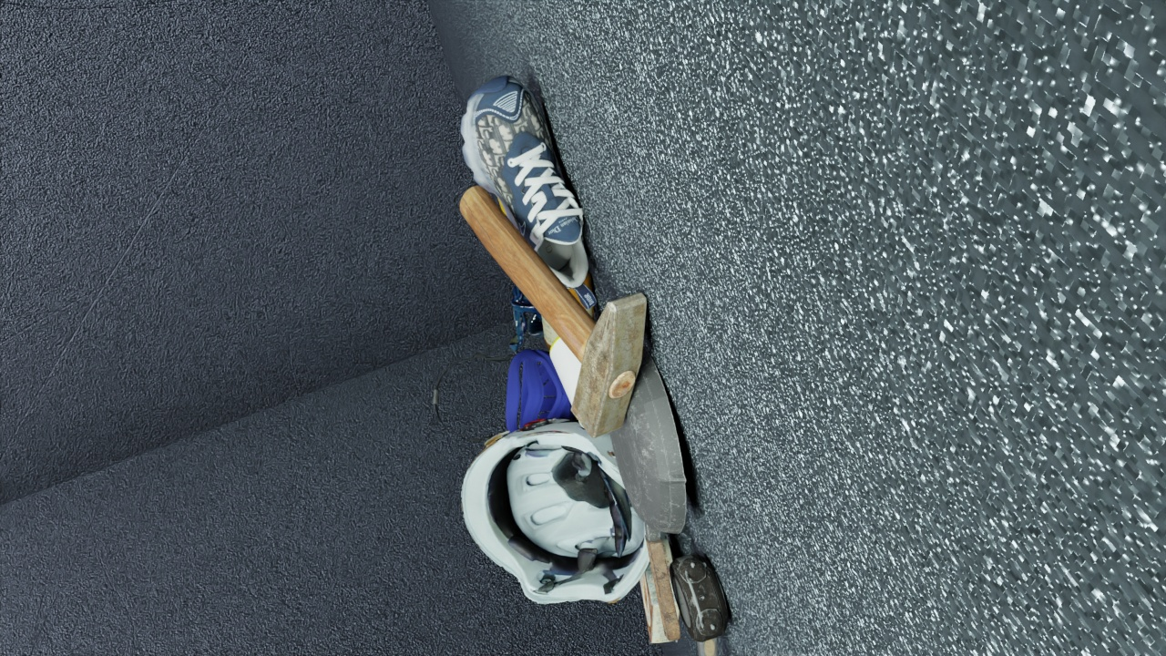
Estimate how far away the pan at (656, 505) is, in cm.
88.3
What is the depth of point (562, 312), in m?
0.812
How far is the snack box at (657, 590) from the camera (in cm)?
116.6
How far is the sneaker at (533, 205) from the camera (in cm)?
92.0
